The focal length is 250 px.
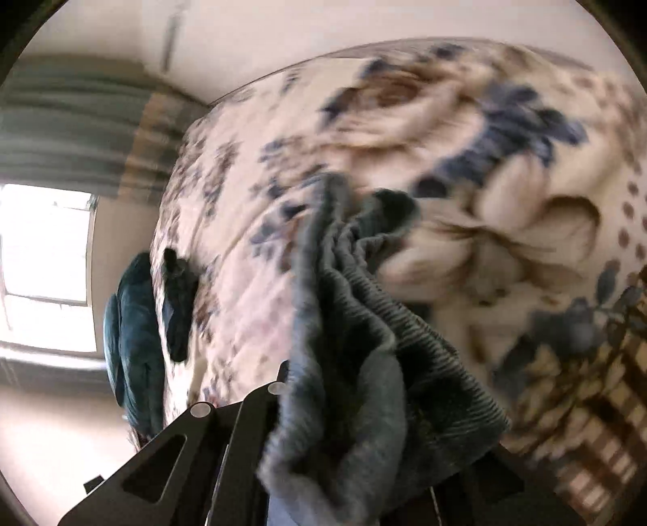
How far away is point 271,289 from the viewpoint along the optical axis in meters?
0.300

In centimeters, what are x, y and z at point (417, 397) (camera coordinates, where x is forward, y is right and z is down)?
(6.9, 3.3, 4.0)

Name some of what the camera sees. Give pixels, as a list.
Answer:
- window (44, 263)

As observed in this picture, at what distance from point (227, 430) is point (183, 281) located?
0.614 m

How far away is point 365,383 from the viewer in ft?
0.214

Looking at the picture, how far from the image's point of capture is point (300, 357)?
0.237 ft

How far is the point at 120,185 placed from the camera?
4.037 feet

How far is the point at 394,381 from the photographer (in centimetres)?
6.2

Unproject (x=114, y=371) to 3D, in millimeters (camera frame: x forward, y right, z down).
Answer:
(778, -923, 432)

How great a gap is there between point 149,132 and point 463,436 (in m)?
1.908

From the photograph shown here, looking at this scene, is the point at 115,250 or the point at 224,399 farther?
the point at 115,250

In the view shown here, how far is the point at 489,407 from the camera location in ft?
0.173

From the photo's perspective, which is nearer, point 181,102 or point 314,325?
point 314,325

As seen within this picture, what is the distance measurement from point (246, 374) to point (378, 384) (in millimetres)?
313

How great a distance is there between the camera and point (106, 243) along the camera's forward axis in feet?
4.360

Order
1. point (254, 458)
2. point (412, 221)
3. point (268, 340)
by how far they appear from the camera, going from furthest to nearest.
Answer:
point (268, 340) → point (412, 221) → point (254, 458)

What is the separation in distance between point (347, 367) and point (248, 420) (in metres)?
0.036

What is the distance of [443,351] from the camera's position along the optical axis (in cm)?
6.8
